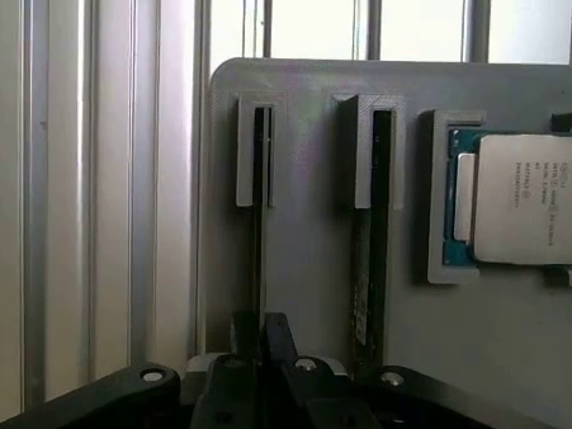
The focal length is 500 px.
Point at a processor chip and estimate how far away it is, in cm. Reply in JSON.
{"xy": [534, 177], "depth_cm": 15.9}
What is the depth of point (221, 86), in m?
0.174
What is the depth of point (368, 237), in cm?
16.2
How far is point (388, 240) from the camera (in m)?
0.148
